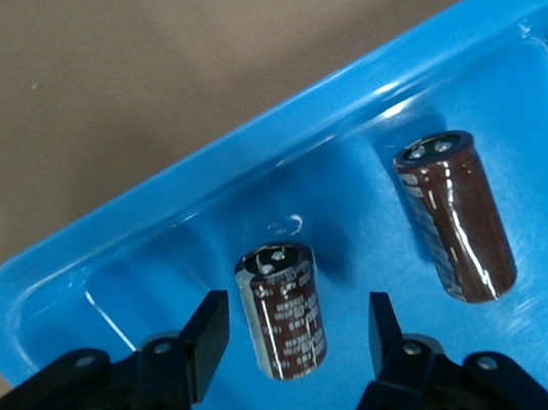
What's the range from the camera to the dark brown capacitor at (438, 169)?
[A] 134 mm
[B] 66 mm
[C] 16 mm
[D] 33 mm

A

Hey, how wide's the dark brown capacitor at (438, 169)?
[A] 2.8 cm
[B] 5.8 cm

A

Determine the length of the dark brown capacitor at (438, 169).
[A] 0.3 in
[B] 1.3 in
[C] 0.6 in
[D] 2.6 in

D

